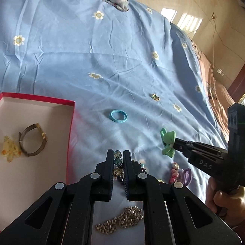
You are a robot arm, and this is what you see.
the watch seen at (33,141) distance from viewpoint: 0.166 m
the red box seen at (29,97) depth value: 0.197 m
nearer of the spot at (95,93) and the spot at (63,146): The spot at (63,146)
